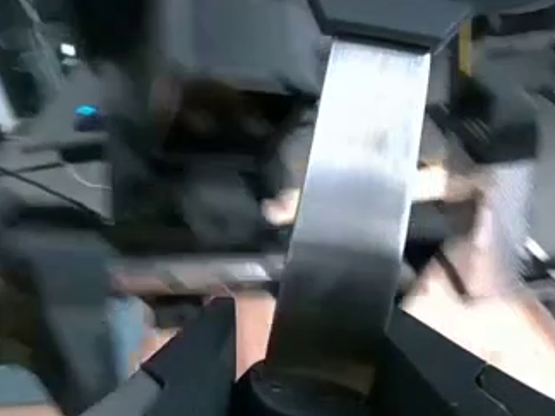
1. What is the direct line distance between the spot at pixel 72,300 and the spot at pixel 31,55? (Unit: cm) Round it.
384 centimeters.
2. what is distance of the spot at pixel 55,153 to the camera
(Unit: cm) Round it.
107 centimeters.
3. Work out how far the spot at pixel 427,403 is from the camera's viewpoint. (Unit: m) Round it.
0.07 meters.
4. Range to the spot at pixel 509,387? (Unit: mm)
70 millimeters.
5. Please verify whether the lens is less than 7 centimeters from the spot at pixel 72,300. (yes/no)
No.
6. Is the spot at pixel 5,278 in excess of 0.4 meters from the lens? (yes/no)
No.
